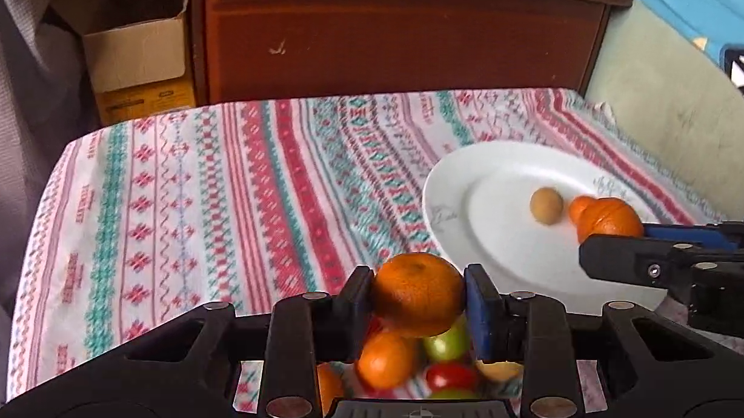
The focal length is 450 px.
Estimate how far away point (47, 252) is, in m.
0.23
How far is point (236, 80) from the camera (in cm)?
37.2
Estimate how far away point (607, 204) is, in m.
0.19
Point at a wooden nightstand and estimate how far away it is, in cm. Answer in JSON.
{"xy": [298, 7], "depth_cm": 35.6}
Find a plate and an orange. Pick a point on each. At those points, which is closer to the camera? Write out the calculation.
Plate: at (477, 193), depth ≈ 35.6 cm
Orange: at (416, 289), depth ≈ 14.1 cm
Compare the depths: 14.1 < 35.6
Closer to the camera: orange
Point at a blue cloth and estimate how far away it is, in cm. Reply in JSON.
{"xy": [719, 10], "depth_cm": 37.0}
